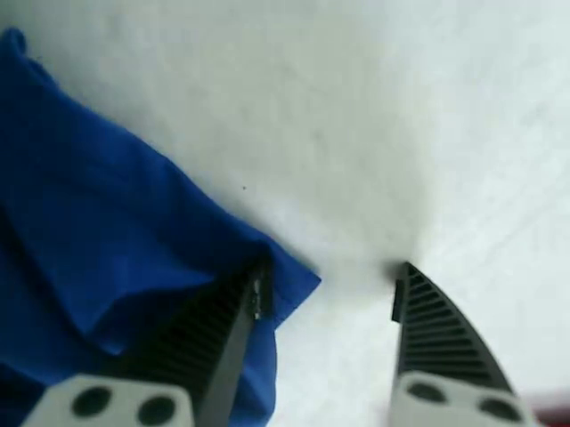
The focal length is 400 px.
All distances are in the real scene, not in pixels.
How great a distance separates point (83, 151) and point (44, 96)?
15 mm

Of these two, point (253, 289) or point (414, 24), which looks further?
point (253, 289)

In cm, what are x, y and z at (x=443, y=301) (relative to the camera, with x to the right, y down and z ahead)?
(3.8, 2.2, 10.3)

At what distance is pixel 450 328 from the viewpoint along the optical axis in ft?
0.31

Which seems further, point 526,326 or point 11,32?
point 526,326

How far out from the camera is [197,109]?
103 mm

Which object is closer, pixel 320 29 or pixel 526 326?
pixel 320 29

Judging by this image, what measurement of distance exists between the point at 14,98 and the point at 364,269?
10.4cm

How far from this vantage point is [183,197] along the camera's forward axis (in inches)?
4.48

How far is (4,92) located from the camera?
0.10 m

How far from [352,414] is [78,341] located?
101 millimetres

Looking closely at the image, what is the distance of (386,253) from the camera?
12.1cm

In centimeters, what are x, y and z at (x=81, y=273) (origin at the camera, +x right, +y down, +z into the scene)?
(-6.4, 1.8, 12.2)

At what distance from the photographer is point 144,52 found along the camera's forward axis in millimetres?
96

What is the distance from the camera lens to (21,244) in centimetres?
11.6

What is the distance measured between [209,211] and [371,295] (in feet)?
0.19

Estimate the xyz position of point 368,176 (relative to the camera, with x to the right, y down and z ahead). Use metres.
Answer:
(0.020, -0.010, 0.110)

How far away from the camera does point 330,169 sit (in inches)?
4.30

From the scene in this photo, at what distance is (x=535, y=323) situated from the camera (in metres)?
0.13

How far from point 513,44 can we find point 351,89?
3.8cm
